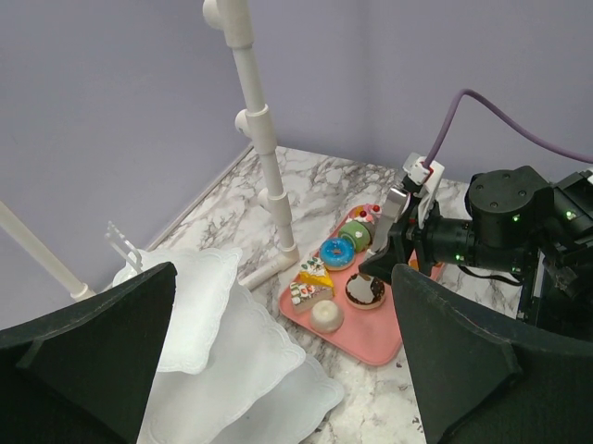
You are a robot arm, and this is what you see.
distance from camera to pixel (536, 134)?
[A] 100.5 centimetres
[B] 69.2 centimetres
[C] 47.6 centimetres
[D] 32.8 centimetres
B
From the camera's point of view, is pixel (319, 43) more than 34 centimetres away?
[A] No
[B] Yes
B
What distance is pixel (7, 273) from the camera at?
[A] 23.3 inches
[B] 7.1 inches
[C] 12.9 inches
A
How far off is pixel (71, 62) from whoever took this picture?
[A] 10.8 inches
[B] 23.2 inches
B
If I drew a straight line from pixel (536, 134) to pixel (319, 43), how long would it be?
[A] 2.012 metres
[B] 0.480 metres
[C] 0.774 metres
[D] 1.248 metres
B
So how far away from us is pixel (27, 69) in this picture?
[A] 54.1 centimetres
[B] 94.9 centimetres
A
